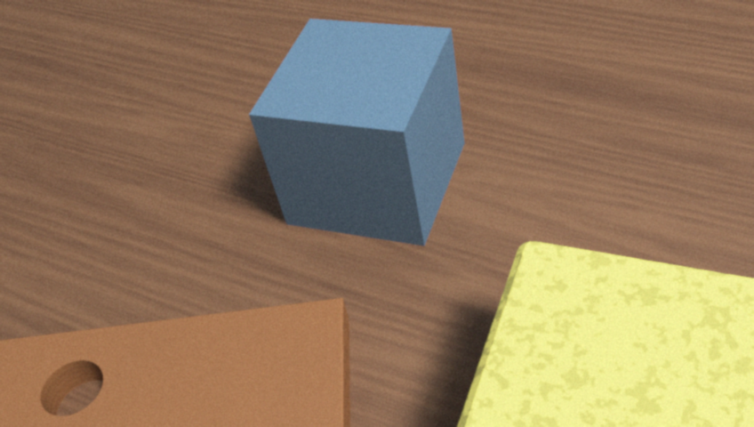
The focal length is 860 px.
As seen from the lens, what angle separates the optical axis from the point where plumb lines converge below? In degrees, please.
44
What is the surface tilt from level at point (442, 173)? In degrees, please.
90
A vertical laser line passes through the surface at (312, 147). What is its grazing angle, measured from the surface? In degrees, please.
0
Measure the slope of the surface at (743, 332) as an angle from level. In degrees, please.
0
